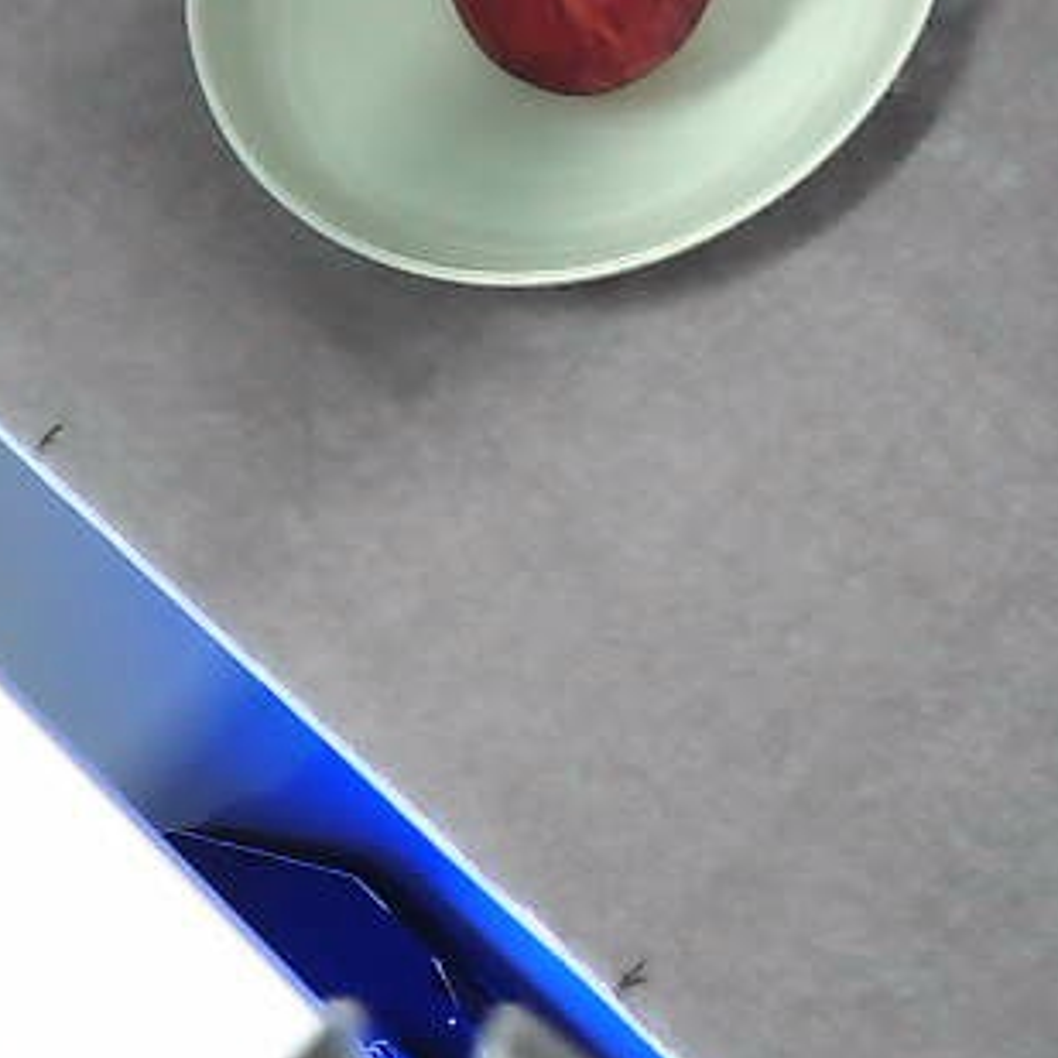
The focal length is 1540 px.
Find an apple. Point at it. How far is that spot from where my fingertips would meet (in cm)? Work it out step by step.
Where the fingertips would meet: pixel (426, 1056), depth: about 13.4 cm
Apple: pixel (580, 18), depth: about 37.2 cm
Forward = object depth - fingertip depth = 37.2 - 13.4 = 23.8 cm
Right of the fingertips: about 3.7 cm
Down from the fingertips: about -20.4 cm
Distance = sqrt(forward^2 + right^2 + down^2) = sqrt(23.8^2 + 3.7^2 + (-20.4)^2) = 31.6 cm
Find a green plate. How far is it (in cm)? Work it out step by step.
Position in the image: (344, 77)
Edge pixels: (217, 112), (864, 112)
Apparent size = 864 - 217 = 647 px
Physical size: about 17.2 cm
Depth = focal length * physical size / apparent size = 1540 * 17.2 / 647 = 40.9 cm
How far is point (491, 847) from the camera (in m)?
0.39
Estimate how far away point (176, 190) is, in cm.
44.3
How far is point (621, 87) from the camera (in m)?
0.41
